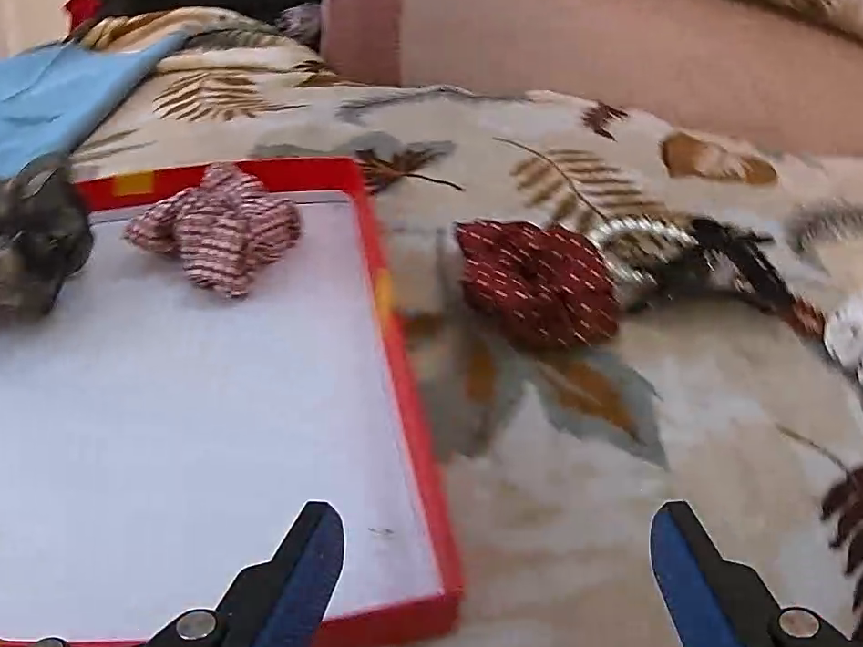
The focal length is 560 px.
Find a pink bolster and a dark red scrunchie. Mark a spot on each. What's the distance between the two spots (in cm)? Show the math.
Pink bolster: pixel (595, 29), depth ~ 53.2 cm
Dark red scrunchie: pixel (540, 284), depth ~ 24.0 cm
Gap across the image ~ 34.6 cm
Depth gap = 53.2 - 24.0 = 29.2 cm
Distance = sqrt(gap across the image**2 + depth gap**2) = sqrt(34.6**2 + 29.2**2) = 45.3 cm
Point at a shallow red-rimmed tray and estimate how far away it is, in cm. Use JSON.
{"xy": [291, 393], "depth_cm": 19.7}
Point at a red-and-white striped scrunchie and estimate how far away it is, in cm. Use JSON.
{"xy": [221, 230], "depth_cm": 21.8}
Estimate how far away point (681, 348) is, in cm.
26.7
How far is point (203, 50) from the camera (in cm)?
49.8
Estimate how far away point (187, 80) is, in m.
0.449
